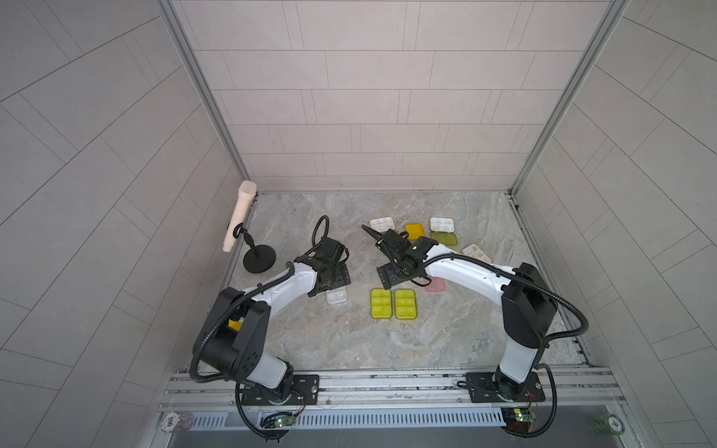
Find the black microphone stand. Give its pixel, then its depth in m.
(260, 256), 1.013 m
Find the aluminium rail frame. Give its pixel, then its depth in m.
(341, 391), 0.743 m
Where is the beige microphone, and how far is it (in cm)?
(247, 189), 79.4 cm
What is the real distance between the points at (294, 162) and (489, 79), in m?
0.782
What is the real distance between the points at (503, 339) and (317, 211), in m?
0.808
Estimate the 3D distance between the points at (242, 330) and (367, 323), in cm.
49.1
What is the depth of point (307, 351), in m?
0.806
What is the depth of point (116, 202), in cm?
60.7
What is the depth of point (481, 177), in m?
1.217
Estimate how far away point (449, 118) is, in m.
1.001
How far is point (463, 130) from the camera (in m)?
1.044
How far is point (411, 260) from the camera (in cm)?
62.2
